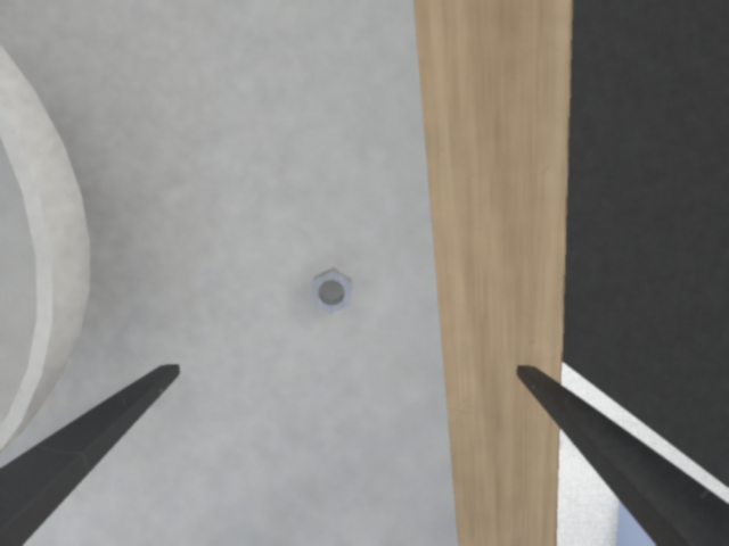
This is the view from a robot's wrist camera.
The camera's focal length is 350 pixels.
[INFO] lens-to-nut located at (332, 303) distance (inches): 4.7
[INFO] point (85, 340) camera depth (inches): 4.8
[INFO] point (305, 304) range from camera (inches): 4.8
